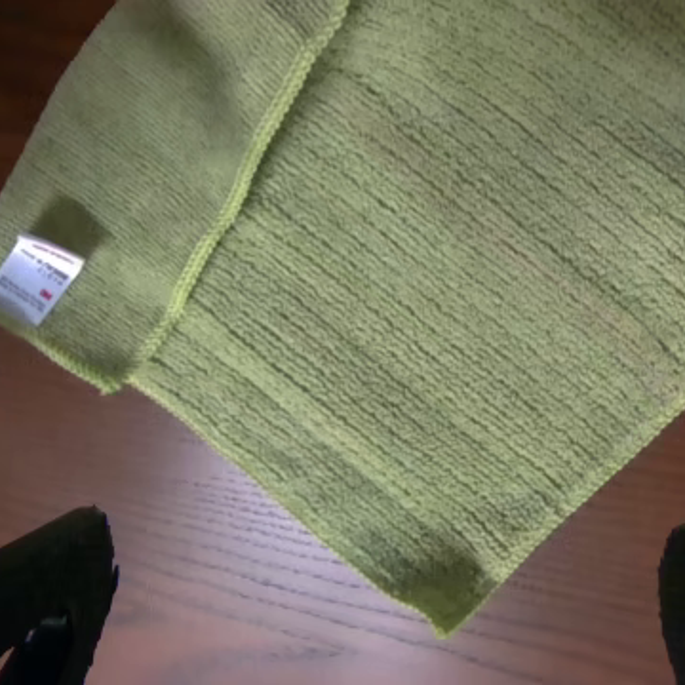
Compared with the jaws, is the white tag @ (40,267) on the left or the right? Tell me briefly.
Hmm, left.
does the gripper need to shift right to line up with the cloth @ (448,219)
yes
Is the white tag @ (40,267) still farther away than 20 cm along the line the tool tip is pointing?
no
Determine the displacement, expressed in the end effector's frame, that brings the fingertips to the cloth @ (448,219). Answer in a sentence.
Move 2.0 cm to the right, 2.2 cm up and 13.0 cm forward.
